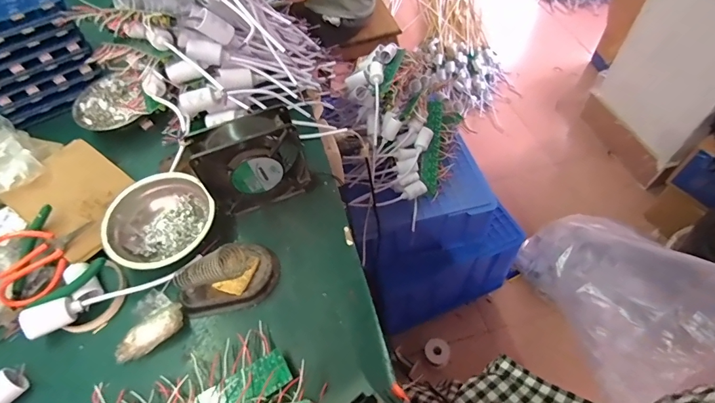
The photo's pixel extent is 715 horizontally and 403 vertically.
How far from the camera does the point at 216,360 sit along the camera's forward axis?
0.409 metres

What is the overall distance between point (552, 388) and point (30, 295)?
0.628m

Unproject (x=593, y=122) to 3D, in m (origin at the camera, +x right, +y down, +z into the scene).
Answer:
(1.004, -0.337, 1.671)

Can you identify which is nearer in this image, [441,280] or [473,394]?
[473,394]

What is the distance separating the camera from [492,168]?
1750mm

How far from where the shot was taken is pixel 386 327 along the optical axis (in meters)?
1.161

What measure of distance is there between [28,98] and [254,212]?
1.487 ft

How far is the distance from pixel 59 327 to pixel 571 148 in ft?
5.907

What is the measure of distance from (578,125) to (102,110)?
1.786m

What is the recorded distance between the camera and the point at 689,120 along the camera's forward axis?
1.538 metres

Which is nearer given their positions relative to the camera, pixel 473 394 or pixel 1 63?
pixel 473 394

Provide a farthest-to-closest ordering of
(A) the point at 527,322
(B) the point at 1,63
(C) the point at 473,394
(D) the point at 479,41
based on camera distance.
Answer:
(D) the point at 479,41 → (A) the point at 527,322 → (B) the point at 1,63 → (C) the point at 473,394

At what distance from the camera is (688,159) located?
116.2cm

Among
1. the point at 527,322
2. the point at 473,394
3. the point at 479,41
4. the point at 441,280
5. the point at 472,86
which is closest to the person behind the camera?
the point at 473,394

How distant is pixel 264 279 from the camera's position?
44.2 cm

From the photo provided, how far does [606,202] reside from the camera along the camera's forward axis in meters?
1.606

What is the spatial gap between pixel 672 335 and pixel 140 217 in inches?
37.88

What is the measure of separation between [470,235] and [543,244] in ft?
1.129

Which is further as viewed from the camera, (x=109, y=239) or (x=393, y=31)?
(x=393, y=31)

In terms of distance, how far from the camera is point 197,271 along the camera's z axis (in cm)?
38.5

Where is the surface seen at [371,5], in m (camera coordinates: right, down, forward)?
(0.043, -0.601, 1.206)

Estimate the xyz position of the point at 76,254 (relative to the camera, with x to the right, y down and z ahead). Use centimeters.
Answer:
(-33.5, 6.3, 46.8)

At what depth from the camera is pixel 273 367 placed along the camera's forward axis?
0.383 m
